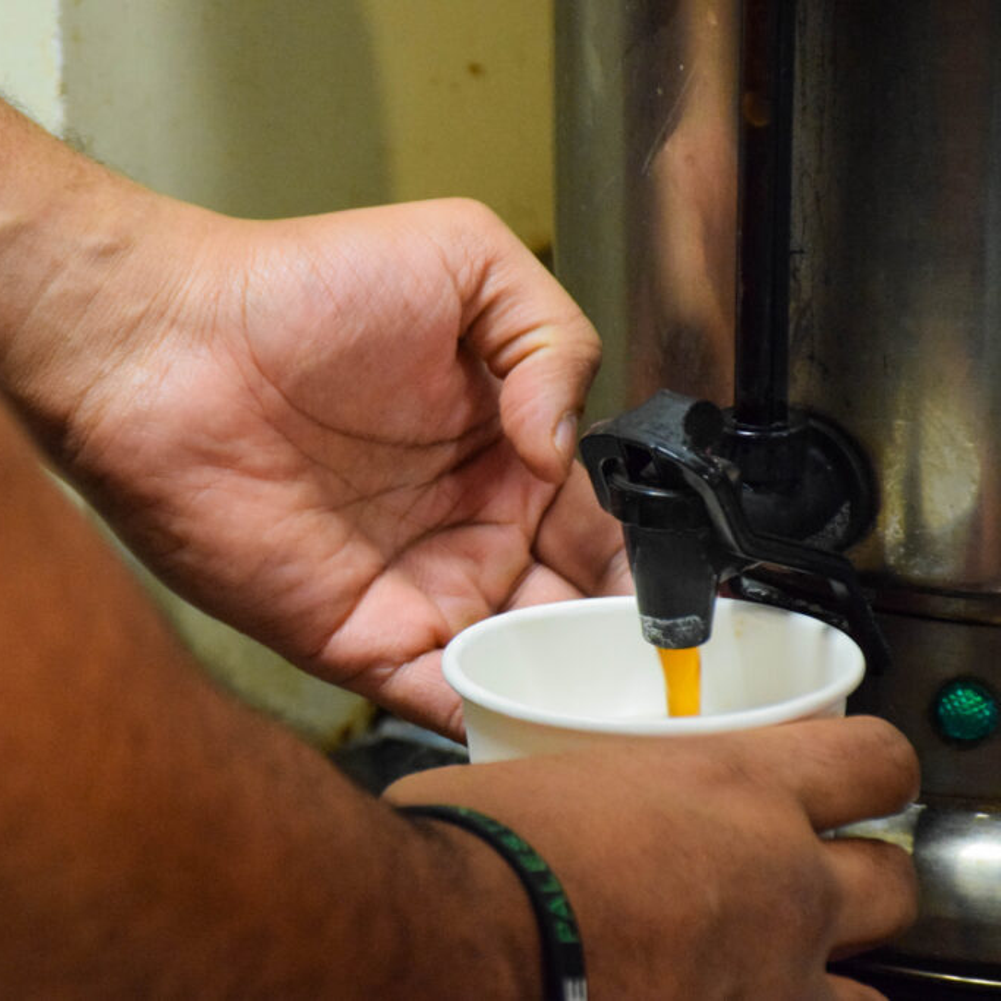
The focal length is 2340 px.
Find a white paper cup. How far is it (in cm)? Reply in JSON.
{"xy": [626, 682], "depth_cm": 47.8}
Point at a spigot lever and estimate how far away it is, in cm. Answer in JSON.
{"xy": [717, 528], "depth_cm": 42.6}
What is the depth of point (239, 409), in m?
0.532
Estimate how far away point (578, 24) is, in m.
0.493
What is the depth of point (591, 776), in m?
0.387
